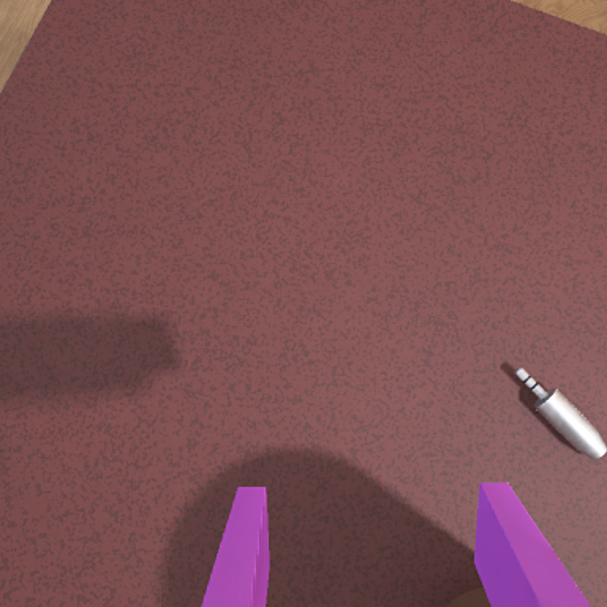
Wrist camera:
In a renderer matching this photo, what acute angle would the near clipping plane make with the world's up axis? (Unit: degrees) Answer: 80°
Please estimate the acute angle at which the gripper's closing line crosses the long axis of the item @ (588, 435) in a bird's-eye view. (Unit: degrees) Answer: 48°
